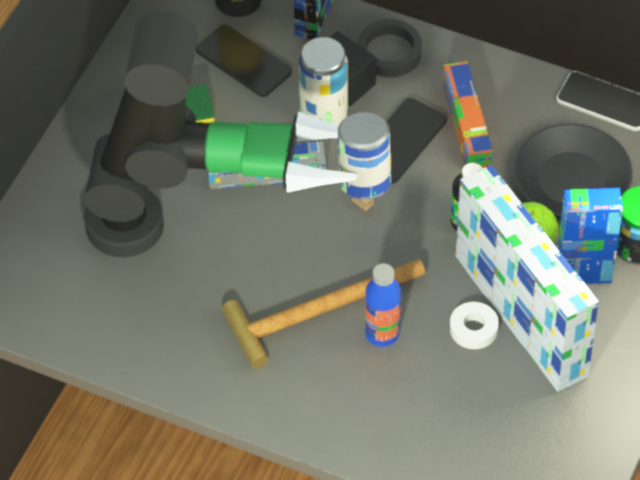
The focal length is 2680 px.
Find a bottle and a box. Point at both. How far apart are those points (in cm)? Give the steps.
Bottle: pixel (382, 307), depth ≈ 383.1 cm
Box: pixel (467, 114), depth ≈ 410.8 cm
Offset in the image plane ≈ 32.0 cm
Depth offset = 410.8 - 383.1 = 27.7 cm
Total distance = √(offset in the image plane² + depth offset²) = √(32.0² + 27.7²) = 42.3 cm
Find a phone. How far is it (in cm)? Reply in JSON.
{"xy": [244, 60], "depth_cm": 422.3}
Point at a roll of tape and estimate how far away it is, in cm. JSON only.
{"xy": [397, 30], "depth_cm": 425.2}
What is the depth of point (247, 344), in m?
3.89
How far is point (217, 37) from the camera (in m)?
4.25
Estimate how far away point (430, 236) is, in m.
4.03
